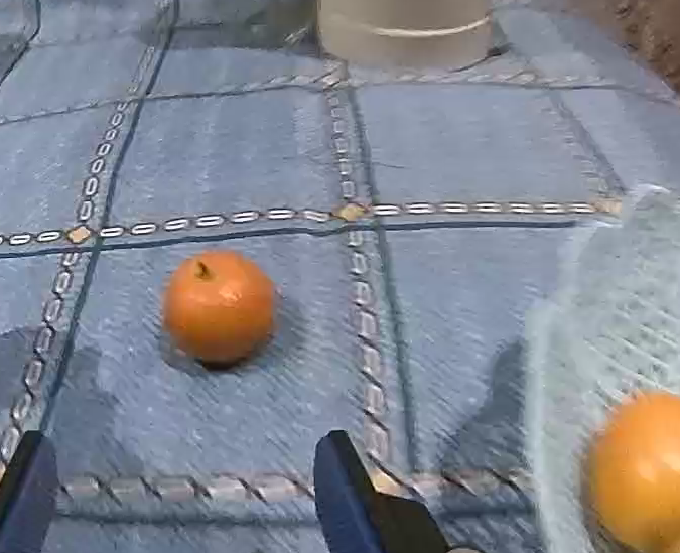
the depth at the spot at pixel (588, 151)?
31.3 cm

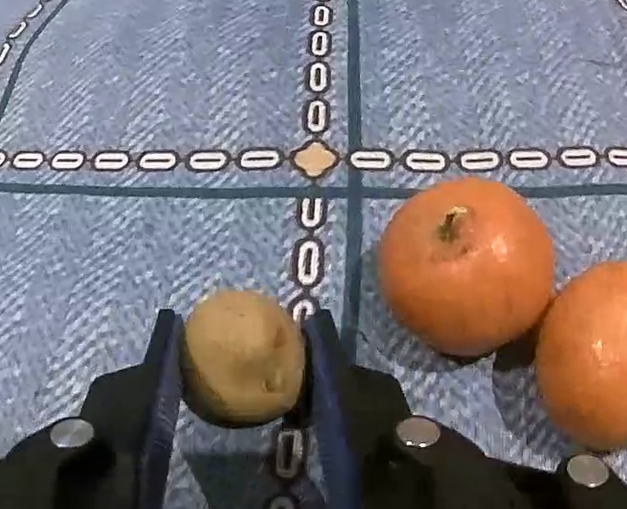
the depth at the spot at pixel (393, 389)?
9.9 cm

